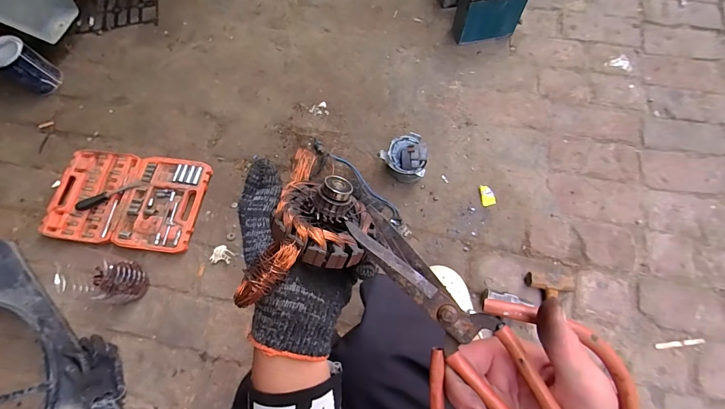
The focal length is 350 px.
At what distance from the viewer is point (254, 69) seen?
3.509ft

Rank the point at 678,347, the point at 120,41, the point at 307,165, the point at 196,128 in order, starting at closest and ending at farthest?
the point at 307,165
the point at 678,347
the point at 196,128
the point at 120,41

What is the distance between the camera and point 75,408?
0.717 meters

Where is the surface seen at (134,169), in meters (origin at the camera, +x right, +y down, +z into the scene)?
(-0.609, -0.093, 0.933)

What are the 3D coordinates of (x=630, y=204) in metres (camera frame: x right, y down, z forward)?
(0.694, 0.001, 0.905)

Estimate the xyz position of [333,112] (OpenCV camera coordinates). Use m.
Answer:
(-0.083, -0.263, 1.006)

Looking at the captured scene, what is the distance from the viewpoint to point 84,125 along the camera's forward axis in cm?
101.5

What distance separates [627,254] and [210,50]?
4.277 feet

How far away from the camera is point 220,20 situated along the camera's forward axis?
1.130 meters

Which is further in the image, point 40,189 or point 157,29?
point 157,29

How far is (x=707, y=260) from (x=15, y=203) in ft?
5.794

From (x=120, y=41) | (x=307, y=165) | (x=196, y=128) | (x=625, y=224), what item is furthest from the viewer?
(x=120, y=41)

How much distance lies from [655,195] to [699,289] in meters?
0.243

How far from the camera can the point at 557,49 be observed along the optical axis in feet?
3.530

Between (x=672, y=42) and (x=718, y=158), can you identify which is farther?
(x=672, y=42)

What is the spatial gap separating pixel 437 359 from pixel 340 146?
0.791 m

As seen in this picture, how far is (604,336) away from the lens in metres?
0.792

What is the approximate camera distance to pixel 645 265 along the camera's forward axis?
839 millimetres

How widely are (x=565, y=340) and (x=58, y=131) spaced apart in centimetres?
131.1

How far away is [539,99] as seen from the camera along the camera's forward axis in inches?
39.66

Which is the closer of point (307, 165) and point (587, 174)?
point (307, 165)

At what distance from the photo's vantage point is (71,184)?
922 mm

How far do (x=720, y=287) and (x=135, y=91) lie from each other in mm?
1621
